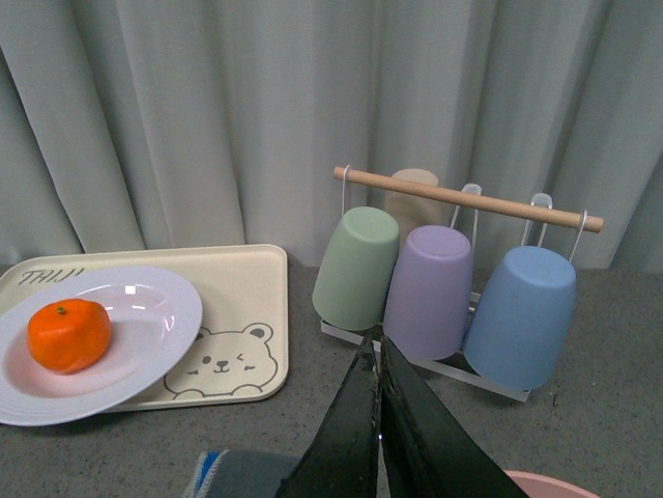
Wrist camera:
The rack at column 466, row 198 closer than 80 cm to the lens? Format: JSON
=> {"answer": true}
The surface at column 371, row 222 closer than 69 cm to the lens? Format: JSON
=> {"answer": true}
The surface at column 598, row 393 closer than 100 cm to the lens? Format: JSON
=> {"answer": true}
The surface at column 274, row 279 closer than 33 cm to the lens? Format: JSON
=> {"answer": false}
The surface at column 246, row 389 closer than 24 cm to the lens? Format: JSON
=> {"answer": false}
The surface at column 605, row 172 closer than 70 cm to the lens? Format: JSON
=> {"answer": true}
